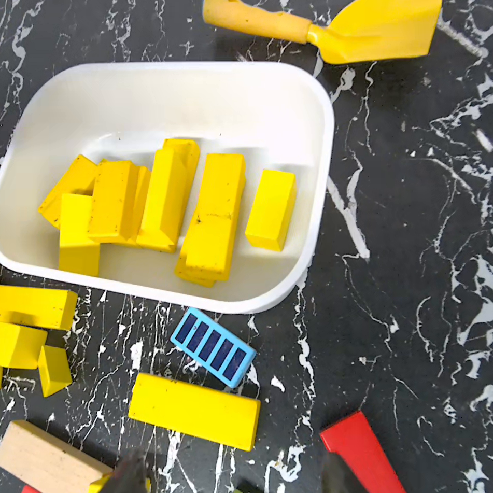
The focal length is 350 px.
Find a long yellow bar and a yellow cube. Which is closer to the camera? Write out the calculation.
Long yellow bar: at (198, 411), depth ≈ 23.8 cm
Yellow cube: at (11, 349), depth ≈ 26.7 cm
Depths: 23.8 < 26.7
Closer: long yellow bar
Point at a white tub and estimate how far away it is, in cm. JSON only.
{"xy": [108, 111], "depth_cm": 30.9}
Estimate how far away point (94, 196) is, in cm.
27.0
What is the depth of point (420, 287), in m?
0.240
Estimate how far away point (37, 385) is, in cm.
28.7
